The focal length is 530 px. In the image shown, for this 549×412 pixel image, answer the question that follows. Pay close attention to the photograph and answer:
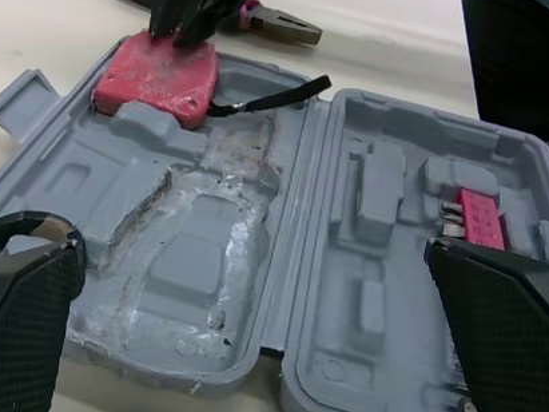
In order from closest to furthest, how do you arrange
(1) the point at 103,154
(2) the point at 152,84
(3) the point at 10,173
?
(3) the point at 10,173
(1) the point at 103,154
(2) the point at 152,84

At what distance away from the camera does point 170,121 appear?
0.263 m

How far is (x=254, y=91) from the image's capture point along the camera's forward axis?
314mm

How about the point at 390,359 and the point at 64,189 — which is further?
the point at 64,189

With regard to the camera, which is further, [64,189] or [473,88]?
[473,88]

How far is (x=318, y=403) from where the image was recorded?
165 mm

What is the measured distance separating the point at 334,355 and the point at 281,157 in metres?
0.109

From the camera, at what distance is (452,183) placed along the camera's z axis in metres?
0.265

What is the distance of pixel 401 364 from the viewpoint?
0.637 feet

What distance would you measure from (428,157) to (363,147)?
39mm

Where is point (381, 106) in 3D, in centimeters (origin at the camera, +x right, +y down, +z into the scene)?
(5.8, -5.6, 30.5)

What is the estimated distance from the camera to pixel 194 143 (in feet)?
0.861

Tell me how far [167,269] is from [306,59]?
9.00 inches

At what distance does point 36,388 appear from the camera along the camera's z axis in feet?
0.249

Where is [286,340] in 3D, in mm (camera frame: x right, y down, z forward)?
(3, 46, 183)

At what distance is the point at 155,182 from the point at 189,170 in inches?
0.87

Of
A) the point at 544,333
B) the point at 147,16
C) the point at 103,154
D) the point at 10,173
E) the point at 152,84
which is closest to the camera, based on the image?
the point at 544,333

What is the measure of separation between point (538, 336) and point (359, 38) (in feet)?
1.255

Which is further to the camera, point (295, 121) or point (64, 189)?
point (295, 121)

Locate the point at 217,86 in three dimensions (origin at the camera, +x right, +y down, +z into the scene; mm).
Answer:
(-35, -70, 308)

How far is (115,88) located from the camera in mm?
268

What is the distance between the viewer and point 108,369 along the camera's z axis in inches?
6.60
